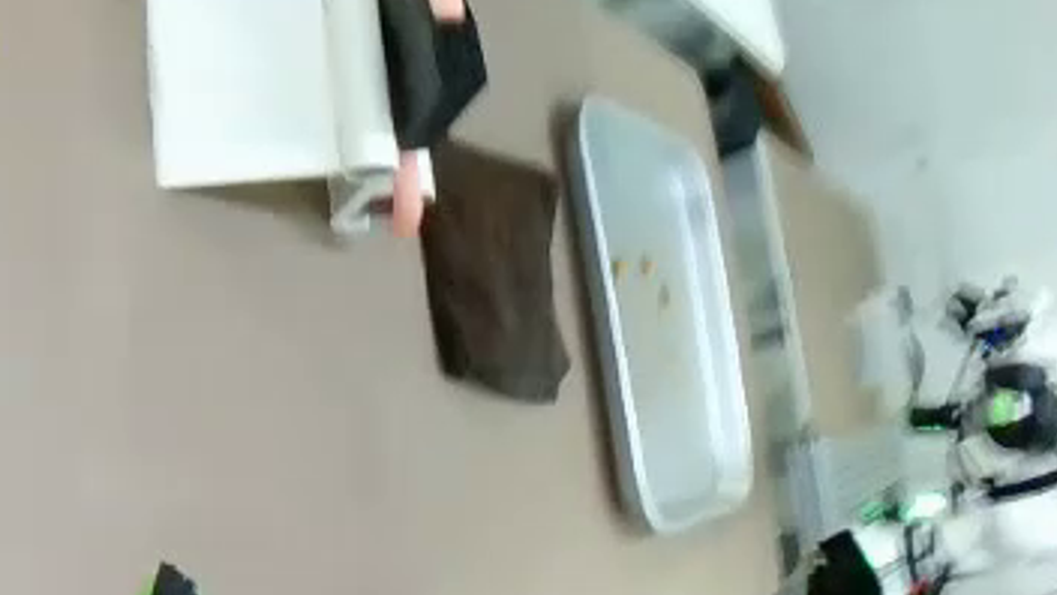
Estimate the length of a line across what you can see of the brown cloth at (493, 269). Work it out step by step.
True size: about 16.3 cm
Opposite edges: (485, 154), (502, 394)
Size in the image = sqrt((502 - 485)^2 + (394 - 154)^2) = 241 px
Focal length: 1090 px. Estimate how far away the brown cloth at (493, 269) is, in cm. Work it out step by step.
Distance from the camera = focal length * true size / size in the image = 1090 * 16.3 / 241 = 73.7 cm
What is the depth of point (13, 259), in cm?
41.4
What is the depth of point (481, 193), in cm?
71.6
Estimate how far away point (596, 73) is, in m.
0.973
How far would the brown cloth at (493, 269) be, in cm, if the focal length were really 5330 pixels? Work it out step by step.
Distance from the camera = focal length * true size / size in the image = 5330 * 16.3 / 241 = 360.5 cm
